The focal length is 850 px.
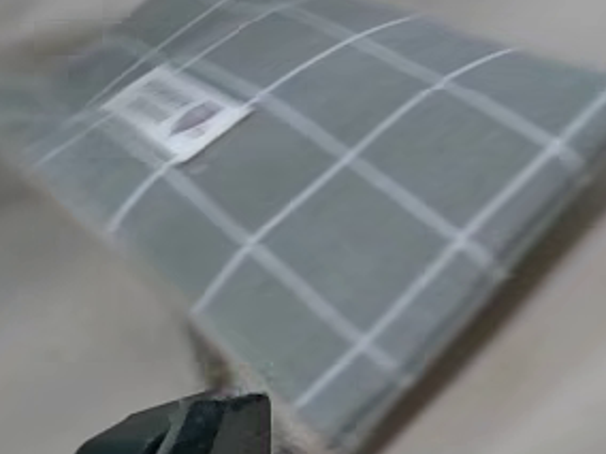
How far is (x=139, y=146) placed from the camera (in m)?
0.233

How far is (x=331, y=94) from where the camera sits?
21.7 centimetres

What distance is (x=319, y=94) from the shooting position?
0.219 metres

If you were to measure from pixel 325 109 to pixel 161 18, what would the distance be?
0.095 meters

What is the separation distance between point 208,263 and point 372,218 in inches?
1.53

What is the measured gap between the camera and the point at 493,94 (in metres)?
0.196

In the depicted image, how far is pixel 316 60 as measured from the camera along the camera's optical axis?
231 mm

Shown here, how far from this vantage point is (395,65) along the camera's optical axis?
0.217 metres

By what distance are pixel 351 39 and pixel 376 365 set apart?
0.346 ft

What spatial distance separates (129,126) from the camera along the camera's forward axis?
242 millimetres

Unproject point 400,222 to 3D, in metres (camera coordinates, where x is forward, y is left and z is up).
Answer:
(0.180, -0.021, 0.001)

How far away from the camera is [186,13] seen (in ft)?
0.915

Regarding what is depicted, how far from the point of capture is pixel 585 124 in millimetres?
179

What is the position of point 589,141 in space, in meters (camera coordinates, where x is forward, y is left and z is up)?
(0.177, -0.062, 0.019)

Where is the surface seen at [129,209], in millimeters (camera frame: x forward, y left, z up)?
(217, 42, 4)
